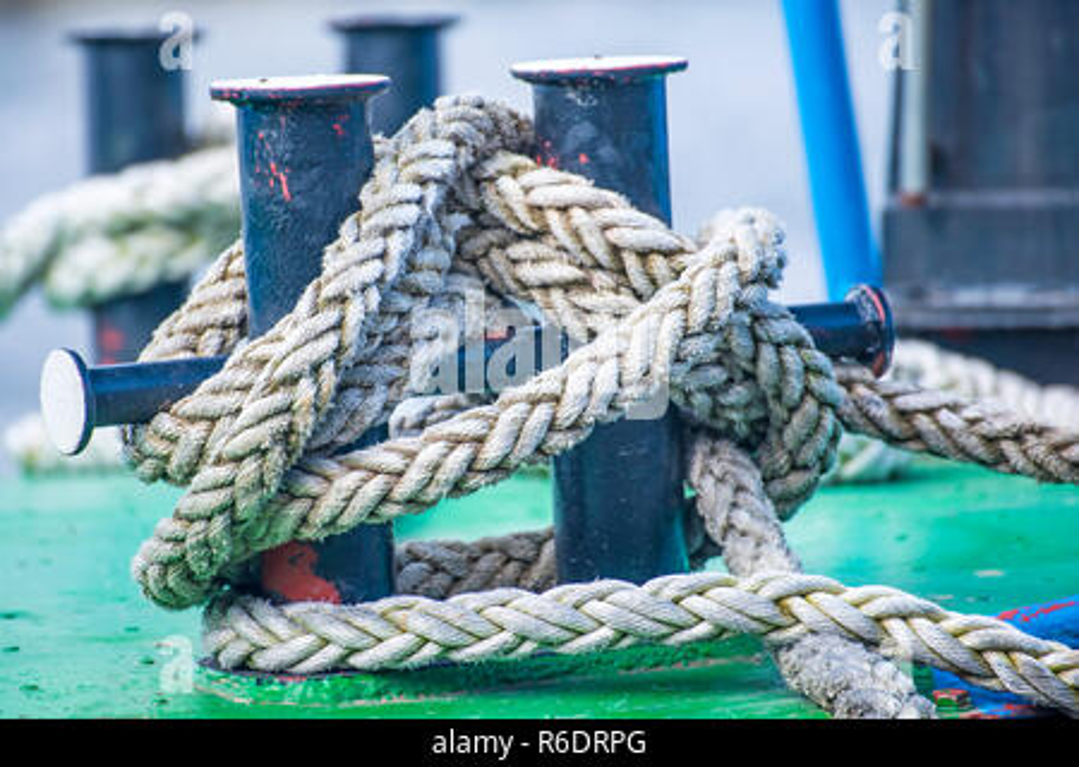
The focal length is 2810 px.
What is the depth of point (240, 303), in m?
2.103
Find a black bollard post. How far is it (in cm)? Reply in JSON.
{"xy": [288, 257], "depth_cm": 201.7}
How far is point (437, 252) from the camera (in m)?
2.047
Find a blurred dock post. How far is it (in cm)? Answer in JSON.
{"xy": [396, 61], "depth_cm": 341.5}
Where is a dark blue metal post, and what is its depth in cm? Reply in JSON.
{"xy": [624, 451], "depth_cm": 210.5}
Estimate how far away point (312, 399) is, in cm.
195.3
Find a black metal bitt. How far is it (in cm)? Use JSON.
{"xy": [473, 365], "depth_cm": 207.1}
